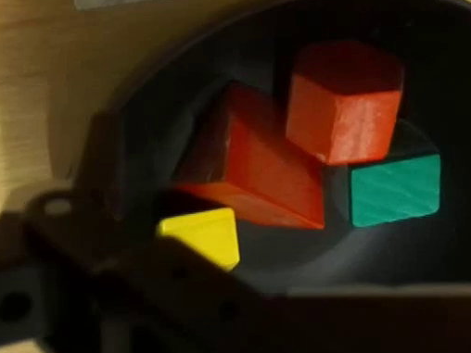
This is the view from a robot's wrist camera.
[request] Tapping the green block near x=394, y=190 on its left edge sends it which way, toward the centre or away from the centre of the image?
[reply] Away from the centre
[request] If you read the photo like a line of English text, does the green block near x=394, y=190 come after or before the middle?
[reply] After
